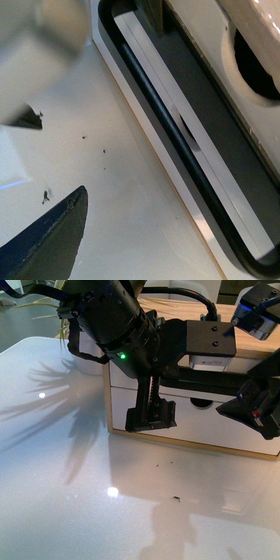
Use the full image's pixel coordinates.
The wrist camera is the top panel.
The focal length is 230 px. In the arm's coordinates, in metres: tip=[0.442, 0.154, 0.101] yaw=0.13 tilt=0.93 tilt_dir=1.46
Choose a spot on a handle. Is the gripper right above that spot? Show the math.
Handle: pixel (170, 129)
Going straight down, the gripper lands at: (120, 215)
Error right in the image ≈ -0.005 m (as if seen from straight overhead; perspective puts the point's pixel right of the landing spot)
Error up in the image ≈ 0.030 m
Image right, in the arm's axes = (cos(yaw), sin(yaw)) = (cos(0.13), sin(0.13)) = (0.992, 0.130)
Image up, in the arm's axes = (-sin(yaw), cos(yaw)) = (-0.130, 0.992)
Move = error right × image right + error up × image up = -0.005 × (0.992, 0.130) + 0.030 × (-0.130, 0.992) = (-0.009, 0.029) m
Target = tip + move = (0.442, 0.154) + (-0.009, 0.029) = (0.433, 0.183) m
Length of the move = √((-0.009)² + 0.029²) = 0.030 m
Lined up (within 0.02 m)? 0.030 ≥ 0.02, so no
